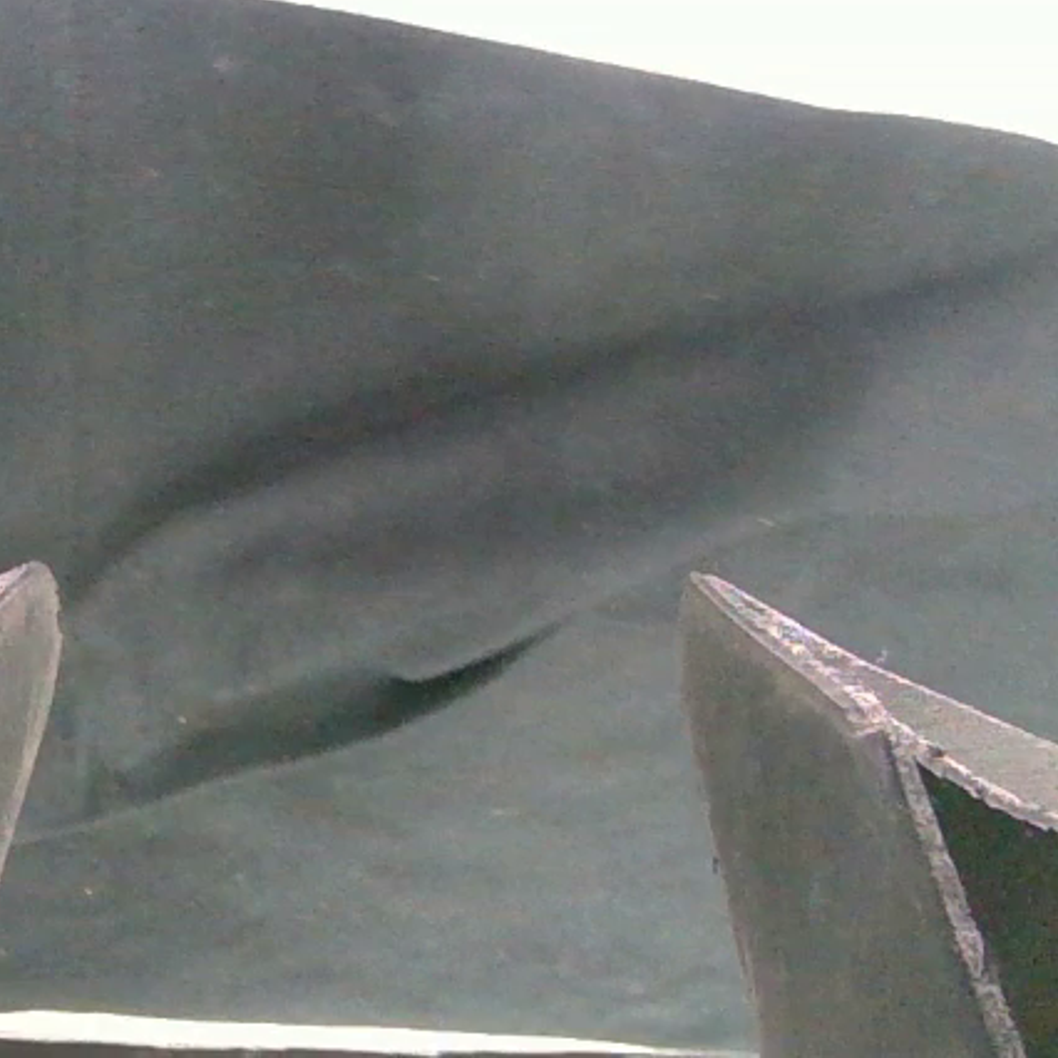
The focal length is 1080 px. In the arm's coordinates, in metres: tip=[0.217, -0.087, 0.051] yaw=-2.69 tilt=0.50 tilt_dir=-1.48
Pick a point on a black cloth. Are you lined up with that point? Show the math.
Black cloth: pixel (386, 331)
Spot straight below the gripper: (314, 464)
Gap right in the picture ≈ 0.012 m
Gap up in the picture ≈ 0.024 m
Picture right, in the arm's axes = (cos(yaw), sin(yaw)) = (cos(-2.69), sin(-2.69)) = (-0.900, -0.436)
Picture up, in the arm's axes = (-sin(yaw), cos(yaw)) = (0.436, -0.900)
Move = gap right * picture right + gap up * picture up = 0.012 * (-0.900, -0.436) + 0.024 * (0.436, -0.900) = (0.000, -0.027) m
New position = tip + move = (0.217, -0.087) + (0.000, -0.027) = (0.217, -0.114) m
Distance to move = sqrt(0.000^2 + (-0.027)^2) = 0.027 m
Lined up (within 0.02 m)? 0.027 >= 0.02, so no
